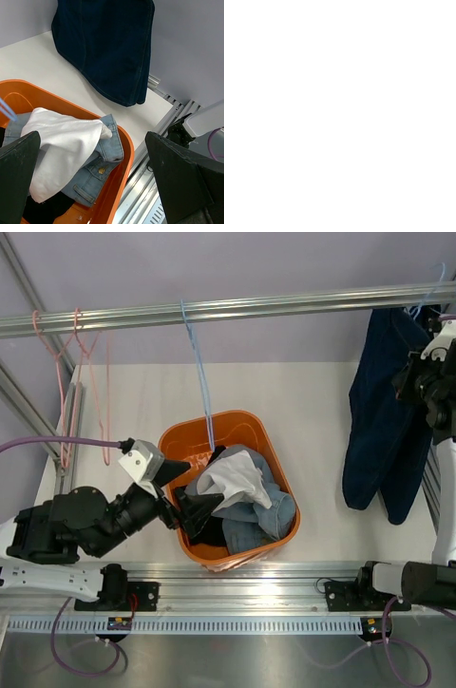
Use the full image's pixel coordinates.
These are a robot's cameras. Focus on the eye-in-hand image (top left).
left or right the orange bin seen at 129,148	right
the white garment seen at 63,145 left or right of hand	left
end effector to the white garment seen at 63,145 axial (mm)	45
measured depth of the orange bin seen at 129,148 (mm)	412
